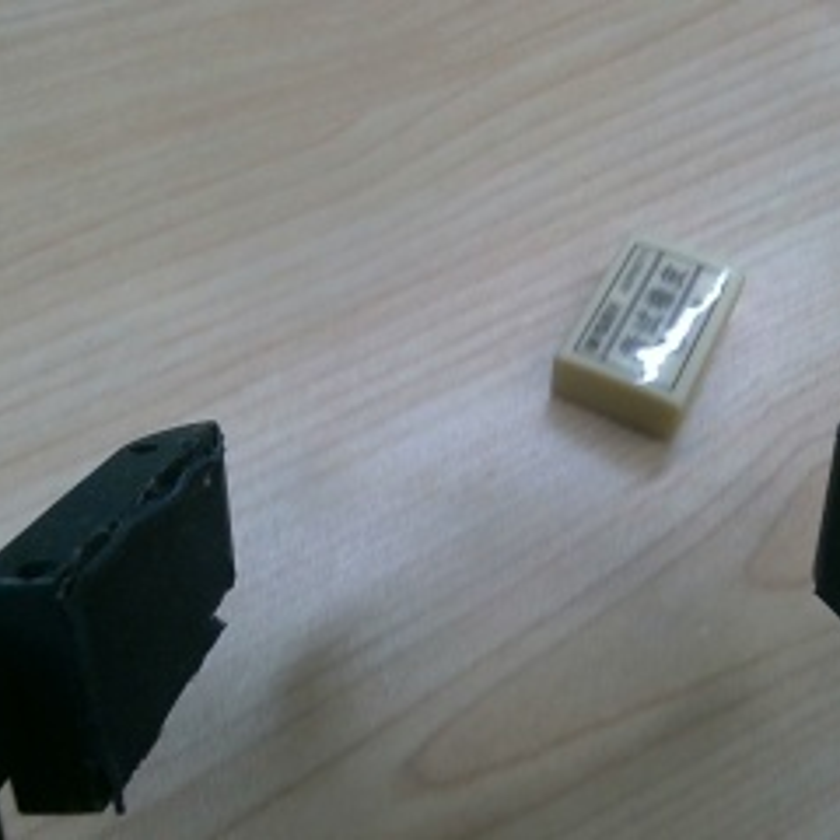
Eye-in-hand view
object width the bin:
not visible
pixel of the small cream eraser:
(x=649, y=330)
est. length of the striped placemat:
no striped placemat in view
